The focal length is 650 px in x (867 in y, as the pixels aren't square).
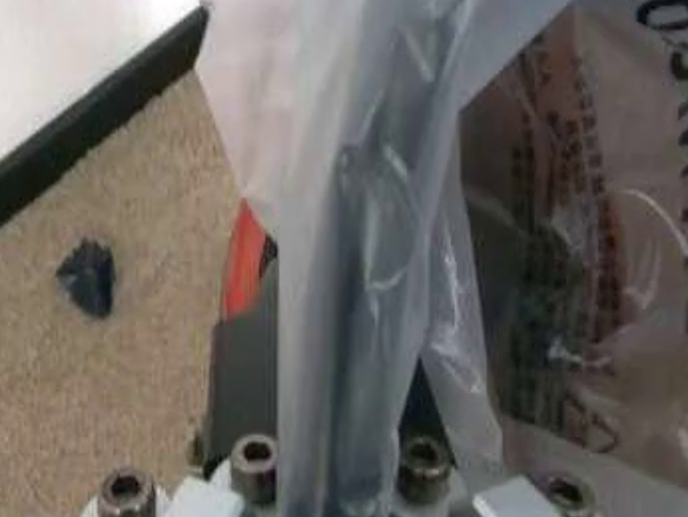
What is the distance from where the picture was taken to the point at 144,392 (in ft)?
1.690

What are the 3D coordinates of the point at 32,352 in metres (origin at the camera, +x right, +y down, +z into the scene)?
(-0.257, 0.058, 0.504)

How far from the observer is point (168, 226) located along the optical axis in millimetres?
584

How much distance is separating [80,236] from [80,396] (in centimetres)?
11.7

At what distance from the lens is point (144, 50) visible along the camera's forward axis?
0.597 metres

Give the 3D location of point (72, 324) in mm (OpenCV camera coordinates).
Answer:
(-230, 42, 523)

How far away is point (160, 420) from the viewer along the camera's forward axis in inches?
20.02

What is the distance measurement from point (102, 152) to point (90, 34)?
0.094 meters

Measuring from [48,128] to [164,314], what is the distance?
6.28 inches

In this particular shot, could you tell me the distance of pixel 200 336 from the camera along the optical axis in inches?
21.53

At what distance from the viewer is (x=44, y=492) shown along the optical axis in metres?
0.462

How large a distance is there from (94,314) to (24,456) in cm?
10.6

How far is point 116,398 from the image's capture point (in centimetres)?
50.7

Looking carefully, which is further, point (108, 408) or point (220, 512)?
point (108, 408)

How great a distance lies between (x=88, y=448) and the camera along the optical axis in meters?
0.485

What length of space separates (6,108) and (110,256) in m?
0.126

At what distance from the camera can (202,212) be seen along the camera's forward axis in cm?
60.0

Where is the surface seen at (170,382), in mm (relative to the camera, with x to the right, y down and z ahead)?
(-144, 77, 524)

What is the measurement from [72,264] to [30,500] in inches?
6.18
